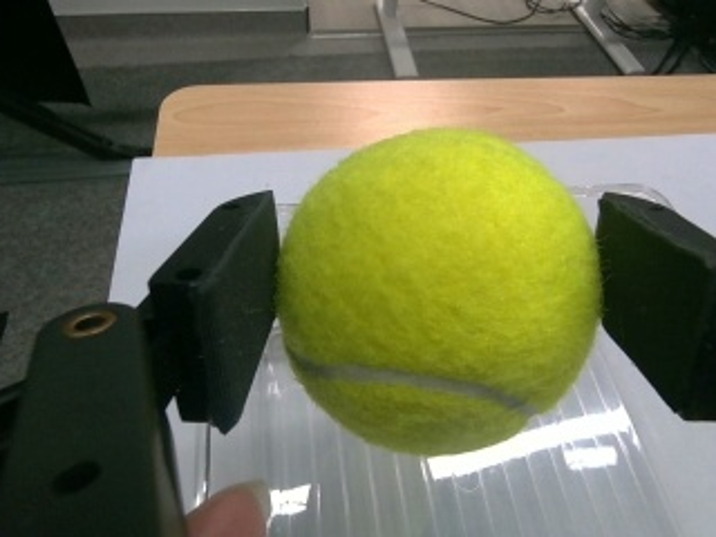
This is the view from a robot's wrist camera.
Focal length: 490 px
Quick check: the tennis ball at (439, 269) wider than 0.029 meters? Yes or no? yes
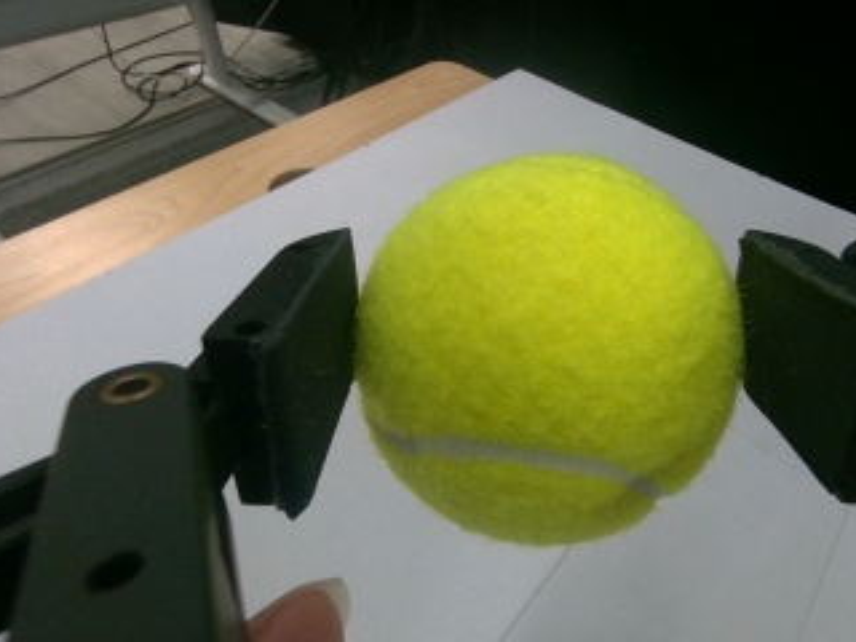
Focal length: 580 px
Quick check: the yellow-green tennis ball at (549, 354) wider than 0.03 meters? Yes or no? yes
